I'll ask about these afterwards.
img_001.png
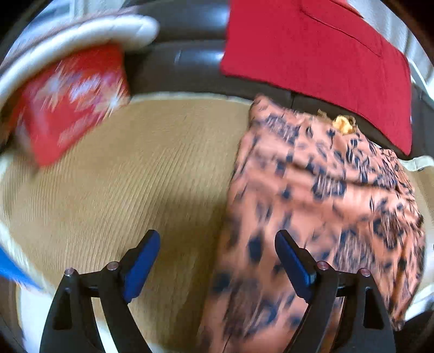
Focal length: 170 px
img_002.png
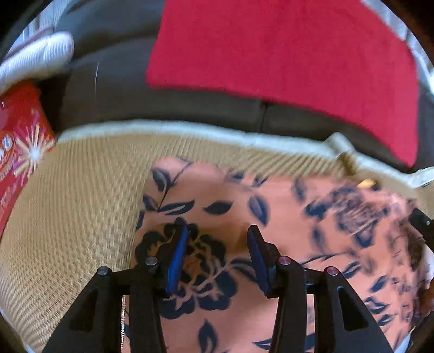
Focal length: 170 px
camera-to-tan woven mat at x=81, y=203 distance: 169mm
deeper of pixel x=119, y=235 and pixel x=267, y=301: Pixel x=119, y=235
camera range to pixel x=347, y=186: 145mm
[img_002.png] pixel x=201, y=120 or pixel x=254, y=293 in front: Pixel x=254, y=293
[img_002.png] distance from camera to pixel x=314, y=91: 245mm
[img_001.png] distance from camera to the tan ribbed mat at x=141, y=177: 220mm
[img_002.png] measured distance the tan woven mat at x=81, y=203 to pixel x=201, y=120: 256mm
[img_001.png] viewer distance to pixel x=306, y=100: 430mm
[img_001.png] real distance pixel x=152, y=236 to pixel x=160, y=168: 150mm
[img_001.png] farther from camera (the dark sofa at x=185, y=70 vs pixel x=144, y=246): The dark sofa at x=185, y=70
